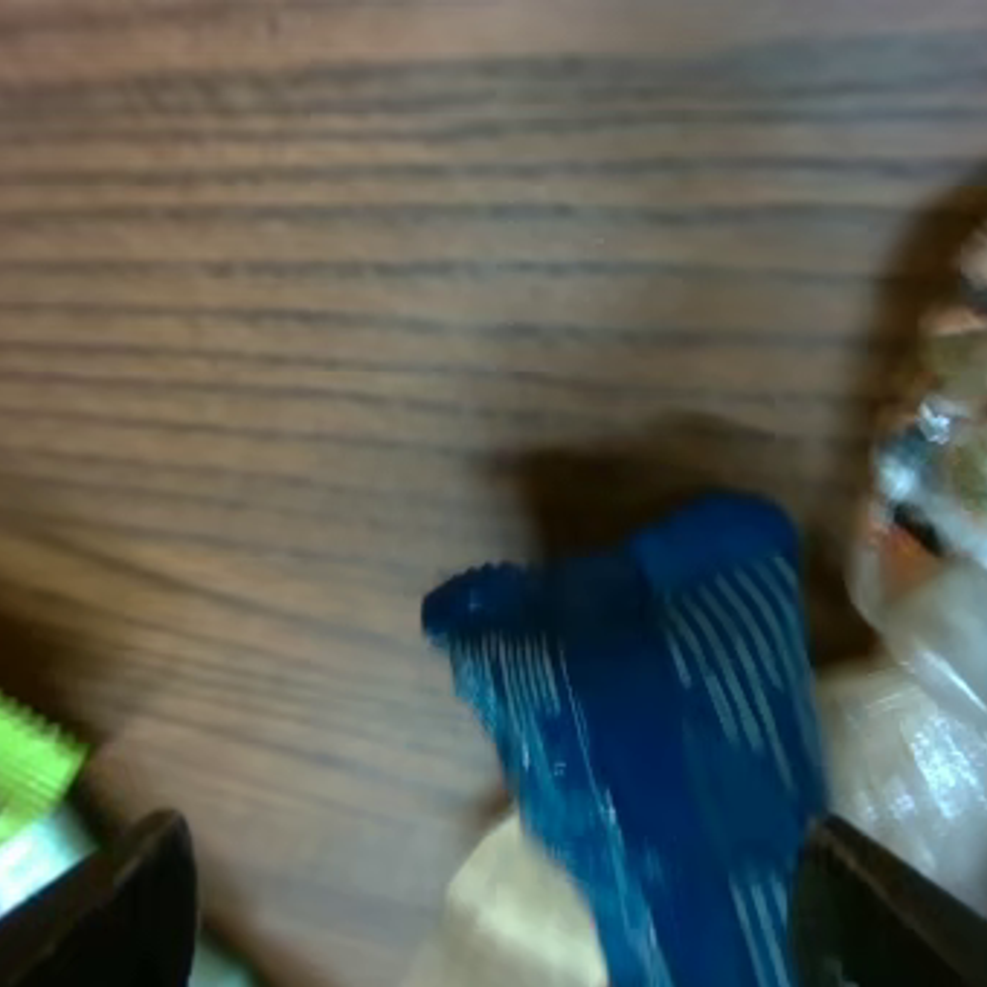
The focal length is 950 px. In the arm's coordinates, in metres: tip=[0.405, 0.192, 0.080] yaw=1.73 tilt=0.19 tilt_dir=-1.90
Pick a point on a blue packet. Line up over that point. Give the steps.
Blue packet: at (628, 648)
Going straight down, the gripper lands at: (541, 652)
Error right in the image: about 0.012 m
Error up in the image: about 0.001 m
Image right, in the arm's axes = (cos(yaw), sin(yaw)) = (cos(1.73), sin(1.73)) = (-0.159, 0.987)
Image up, in the arm's axes = (-sin(yaw), cos(yaw)) = (-0.987, -0.159)
Move = error right * image right + error up * image up = 0.012 * (-0.159, 0.987) + 0.001 * (-0.987, -0.159) = (-0.003, 0.012) m
Target = tip + move = (0.405, 0.192) + (-0.003, 0.012) = (0.402, 0.204) m
Distance to move = sqrt((-0.003)^2 + 0.012^2) = 0.012 m
Already lined up (within 0.02 m)? 0.012 < 0.02, so yes
